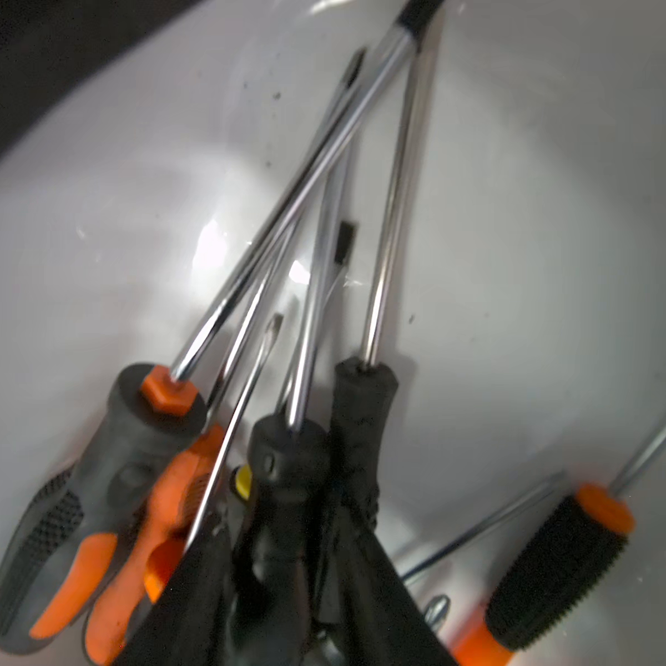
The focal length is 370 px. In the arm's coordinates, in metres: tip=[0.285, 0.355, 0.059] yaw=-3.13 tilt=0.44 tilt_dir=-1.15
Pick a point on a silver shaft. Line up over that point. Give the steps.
Silver shaft: pixel (420, 75)
Going straight down, the gripper lands at: (281, 538)
Gap right in the picture ≈ 0.029 m
Gap up in the picture ≈ 0.101 m
Picture right, in the arm's axes = (cos(yaw), sin(yaw)) = (cos(-3.13), sin(-3.13)) = (-1.000, -0.012)
Picture up, in the arm's axes = (-sin(yaw), cos(yaw)) = (0.012, -1.000)
Move = gap right × picture right + gap up × picture up = 0.029 × (-1.000, -0.012) + 0.101 × (0.012, -1.000) = (-0.028, -0.101) m
Target = tip + move = (0.285, 0.355) + (-0.028, -0.101) = (0.257, 0.254) m
Length of the move = √((-0.028)² + (-0.101)²) = 0.105 m
Lined up before the move (within 0.02 m)? 0.105 ≥ 0.02, so no
